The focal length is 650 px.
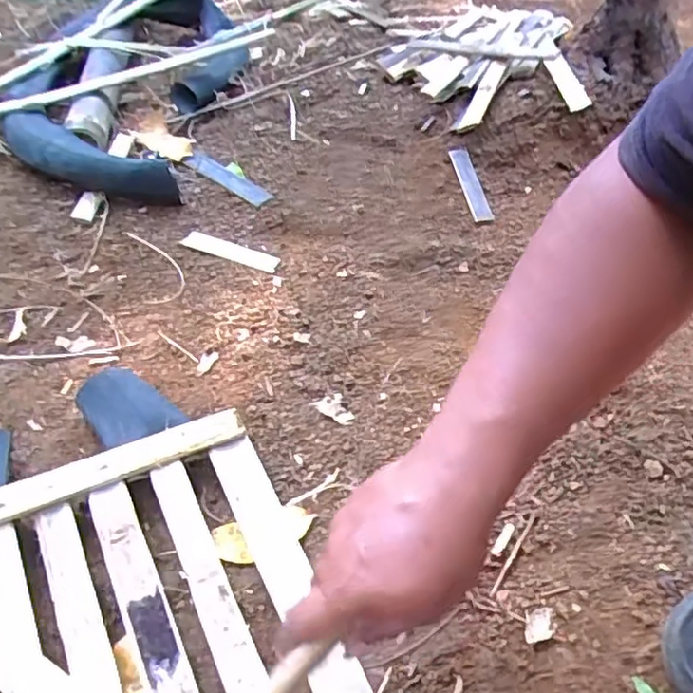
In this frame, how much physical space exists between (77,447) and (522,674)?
1.359 ft

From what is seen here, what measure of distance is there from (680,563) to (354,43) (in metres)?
0.897

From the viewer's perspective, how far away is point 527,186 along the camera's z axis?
0.823 metres

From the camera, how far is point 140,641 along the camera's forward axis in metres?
0.447

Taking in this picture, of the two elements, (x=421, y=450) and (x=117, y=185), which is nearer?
(x=421, y=450)

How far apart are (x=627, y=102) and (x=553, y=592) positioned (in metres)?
0.646

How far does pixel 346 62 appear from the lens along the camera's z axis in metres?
1.017

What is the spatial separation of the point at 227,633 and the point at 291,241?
46.0 cm

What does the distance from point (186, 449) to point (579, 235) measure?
0.357m

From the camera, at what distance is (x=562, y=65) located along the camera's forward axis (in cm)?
85.2

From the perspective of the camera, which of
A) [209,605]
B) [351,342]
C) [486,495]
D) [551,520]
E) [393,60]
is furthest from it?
[393,60]

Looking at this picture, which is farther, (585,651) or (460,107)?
(460,107)

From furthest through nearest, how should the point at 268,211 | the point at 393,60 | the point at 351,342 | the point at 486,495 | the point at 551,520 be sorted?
1. the point at 393,60
2. the point at 268,211
3. the point at 351,342
4. the point at 551,520
5. the point at 486,495

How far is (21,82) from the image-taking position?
98.4 cm

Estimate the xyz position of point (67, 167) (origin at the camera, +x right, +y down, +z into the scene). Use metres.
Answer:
(-0.349, -0.224, 0.820)

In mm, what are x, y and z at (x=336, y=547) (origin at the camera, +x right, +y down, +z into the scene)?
(-6, 116, 376)

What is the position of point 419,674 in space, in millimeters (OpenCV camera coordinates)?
(52, 233, 464)

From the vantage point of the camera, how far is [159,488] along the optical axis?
538mm

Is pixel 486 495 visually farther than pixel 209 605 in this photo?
No

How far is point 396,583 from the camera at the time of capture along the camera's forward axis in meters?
0.351

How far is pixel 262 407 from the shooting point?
2.050 ft

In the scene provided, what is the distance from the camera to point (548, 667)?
18.57 inches

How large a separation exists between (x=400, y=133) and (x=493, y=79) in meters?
0.140
